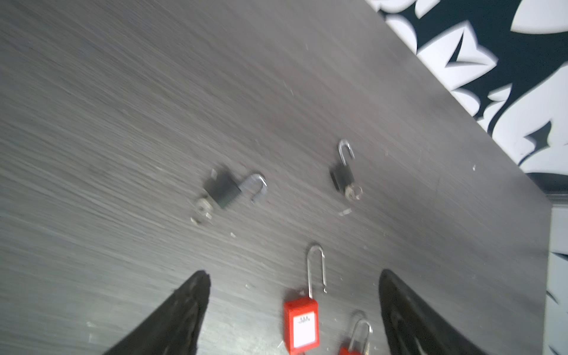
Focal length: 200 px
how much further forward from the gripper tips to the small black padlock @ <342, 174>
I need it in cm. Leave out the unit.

19.0

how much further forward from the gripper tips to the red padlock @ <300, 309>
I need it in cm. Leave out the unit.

8.0

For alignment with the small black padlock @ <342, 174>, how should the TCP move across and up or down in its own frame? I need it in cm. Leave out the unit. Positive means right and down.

7.6, 4.6

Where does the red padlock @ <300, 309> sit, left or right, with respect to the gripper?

right

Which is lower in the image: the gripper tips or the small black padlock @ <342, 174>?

the gripper tips

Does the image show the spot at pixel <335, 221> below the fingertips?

no

